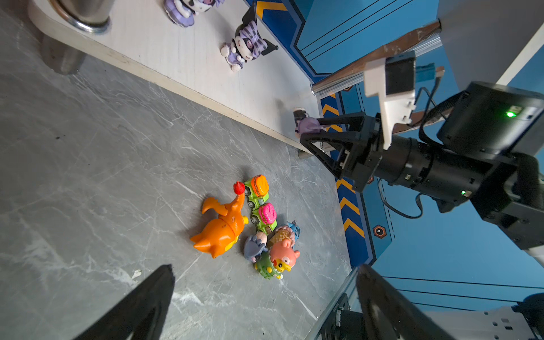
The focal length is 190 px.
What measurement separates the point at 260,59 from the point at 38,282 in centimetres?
33.7

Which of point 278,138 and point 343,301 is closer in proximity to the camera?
point 278,138

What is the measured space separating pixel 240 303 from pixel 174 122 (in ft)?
0.796

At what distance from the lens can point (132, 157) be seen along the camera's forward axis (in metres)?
0.192

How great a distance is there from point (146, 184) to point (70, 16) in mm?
131

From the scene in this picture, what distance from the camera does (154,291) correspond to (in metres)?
0.078

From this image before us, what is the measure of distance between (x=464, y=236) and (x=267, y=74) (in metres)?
0.773

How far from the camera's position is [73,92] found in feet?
0.541

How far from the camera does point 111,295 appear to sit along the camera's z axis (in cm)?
15.9

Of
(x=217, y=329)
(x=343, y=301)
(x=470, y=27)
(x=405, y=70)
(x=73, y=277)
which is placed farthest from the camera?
(x=343, y=301)

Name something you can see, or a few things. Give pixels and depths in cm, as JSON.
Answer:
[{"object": "grey-blue donkey", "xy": [255, 246], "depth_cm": 27.2}, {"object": "pink bear", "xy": [282, 255], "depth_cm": 28.0}, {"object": "orange creature", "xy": [220, 232], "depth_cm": 21.9}, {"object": "cone", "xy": [284, 232], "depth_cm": 34.1}]

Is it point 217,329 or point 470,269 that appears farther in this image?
point 470,269

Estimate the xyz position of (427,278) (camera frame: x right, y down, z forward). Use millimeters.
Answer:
(549, 354, 643)

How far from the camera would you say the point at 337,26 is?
2.005ft

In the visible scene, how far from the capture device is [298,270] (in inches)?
15.80

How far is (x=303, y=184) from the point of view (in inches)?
19.97

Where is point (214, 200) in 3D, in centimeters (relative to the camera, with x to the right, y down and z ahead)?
(-6.6, 4.1, 24.7)

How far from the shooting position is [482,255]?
1.899 ft
